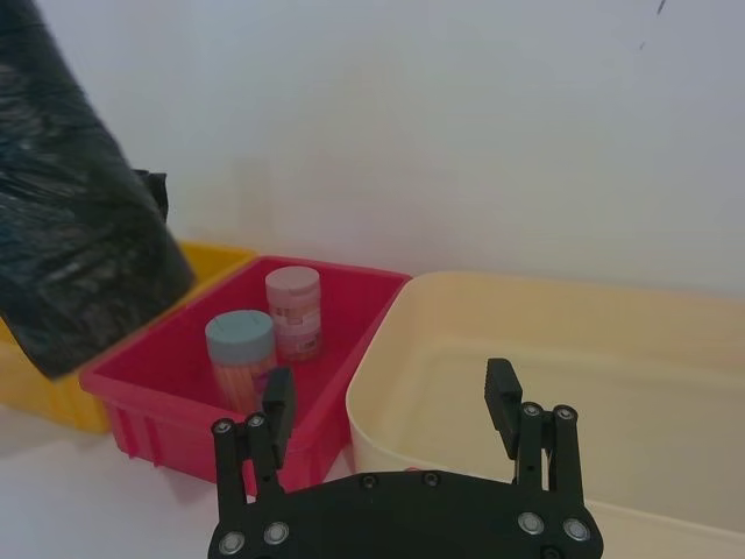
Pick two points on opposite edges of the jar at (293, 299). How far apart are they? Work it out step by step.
Actual span ≈ 8.7 cm
Opposite edges: (291, 266), (298, 360)
Span in pixels = √((298 - 291)² + (360 - 266)²) = 94 px
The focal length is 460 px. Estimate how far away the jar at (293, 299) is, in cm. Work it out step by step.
Depth = focal length × actual span / span in pixels = 460 × 8.7 / 94 = 42.6 cm
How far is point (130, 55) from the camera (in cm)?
52.5
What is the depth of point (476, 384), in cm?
40.3
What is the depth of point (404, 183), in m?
0.484
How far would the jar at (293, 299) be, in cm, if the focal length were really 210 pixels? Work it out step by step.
Depth = focal length × actual span / span in pixels = 210 × 8.7 / 94 = 19.4 cm
